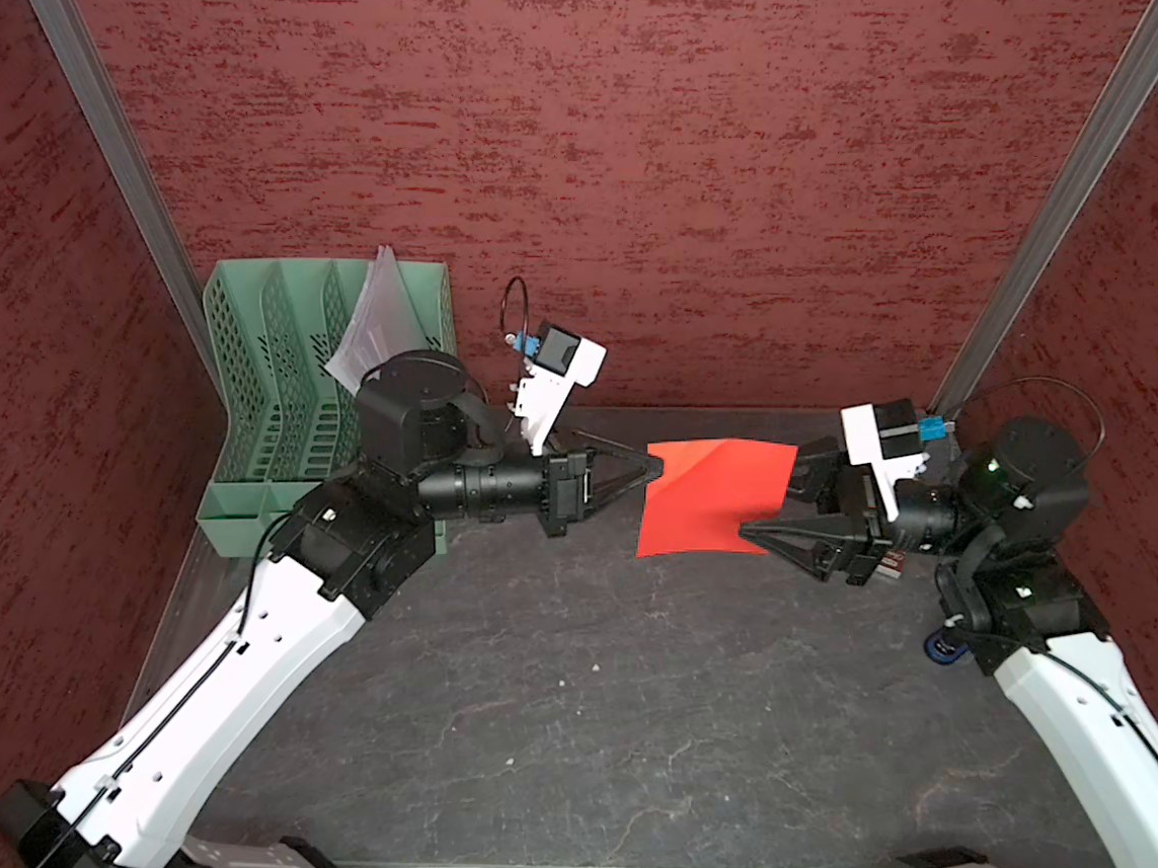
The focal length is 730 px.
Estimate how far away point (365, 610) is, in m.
0.481
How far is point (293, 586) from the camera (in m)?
0.457
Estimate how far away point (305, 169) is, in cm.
94.3
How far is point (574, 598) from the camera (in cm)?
101.0
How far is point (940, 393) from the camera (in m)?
1.238
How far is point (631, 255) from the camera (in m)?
1.041
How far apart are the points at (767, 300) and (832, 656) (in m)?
0.523
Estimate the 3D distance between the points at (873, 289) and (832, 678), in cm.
56.6
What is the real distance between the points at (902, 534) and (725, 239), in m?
0.598
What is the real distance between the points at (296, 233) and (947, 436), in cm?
87.4
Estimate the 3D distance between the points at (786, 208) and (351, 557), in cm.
79.7
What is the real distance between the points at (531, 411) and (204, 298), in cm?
69.0
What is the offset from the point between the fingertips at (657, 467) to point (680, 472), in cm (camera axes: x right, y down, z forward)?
1.9, 0.4, 0.5
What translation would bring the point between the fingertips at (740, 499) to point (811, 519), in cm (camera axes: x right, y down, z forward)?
4.3, 1.3, -4.0
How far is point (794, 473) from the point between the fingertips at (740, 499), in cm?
6.2
